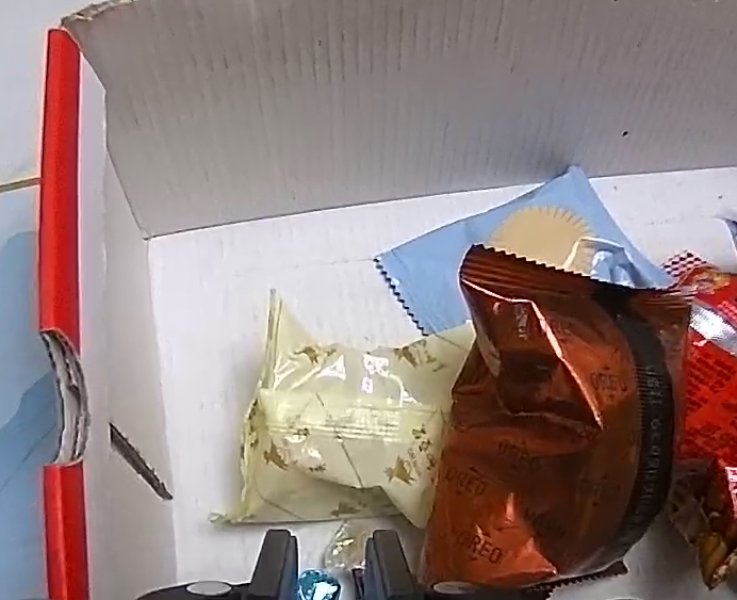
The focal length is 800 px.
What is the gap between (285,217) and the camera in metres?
0.287

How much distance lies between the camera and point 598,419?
0.177 m

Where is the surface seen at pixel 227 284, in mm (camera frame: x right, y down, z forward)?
(-49, -6, 274)

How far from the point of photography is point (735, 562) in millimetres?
183

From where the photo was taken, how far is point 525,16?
224 millimetres

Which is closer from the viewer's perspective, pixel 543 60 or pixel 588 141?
pixel 543 60

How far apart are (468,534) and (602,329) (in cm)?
6.0

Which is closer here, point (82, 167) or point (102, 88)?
point (82, 167)

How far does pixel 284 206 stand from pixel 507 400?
122 mm

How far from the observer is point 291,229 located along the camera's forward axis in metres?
0.284

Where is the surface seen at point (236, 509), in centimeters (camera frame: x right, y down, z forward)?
(-3.9, 6.2, 22.9)

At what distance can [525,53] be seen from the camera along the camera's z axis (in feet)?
0.780

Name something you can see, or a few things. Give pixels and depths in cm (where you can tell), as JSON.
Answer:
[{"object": "pale blue sachet", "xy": [511, 237]}, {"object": "white cardboard box", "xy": [446, 98], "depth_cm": 24.9}, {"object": "cream packet", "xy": [329, 428], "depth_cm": 21.1}, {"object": "copper Oreo pack", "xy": [542, 428], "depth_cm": 18.6}]

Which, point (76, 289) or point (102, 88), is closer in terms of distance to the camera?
point (76, 289)

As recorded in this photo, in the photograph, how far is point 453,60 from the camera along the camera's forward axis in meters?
0.235

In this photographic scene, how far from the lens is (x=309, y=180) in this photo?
272 mm

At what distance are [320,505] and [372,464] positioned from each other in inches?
0.96

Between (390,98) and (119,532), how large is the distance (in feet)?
0.498
